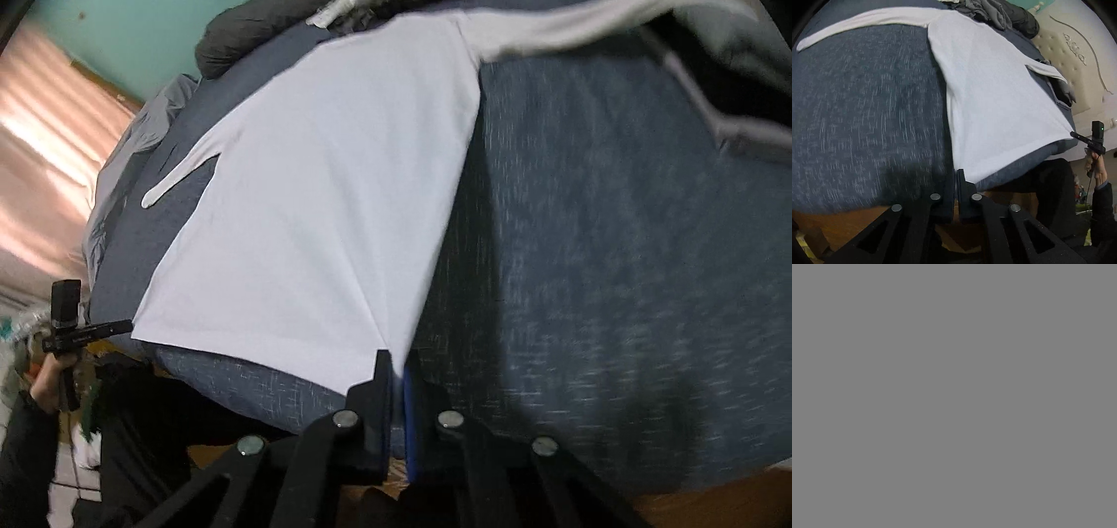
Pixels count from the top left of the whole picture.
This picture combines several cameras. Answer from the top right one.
The distance from the camera to the dark blue bed cover at (863, 101) is 14 cm.
Comparing how far the white long-sleeved shirt at (995, 91) and point (1040, 67) are from the camera, the farther is point (1040, 67).
Measured from the camera, point (1003, 97) is 27 cm away.
Looking through the camera, point (892, 183) is about 14 cm away.
From the camera's viewpoint, the farther of point (1019, 59) and point (1004, 135) is point (1019, 59).
Looking through the camera, point (860, 57) is about 15 cm away.
From where the picture was taken, point (866, 125) is about 14 cm away.
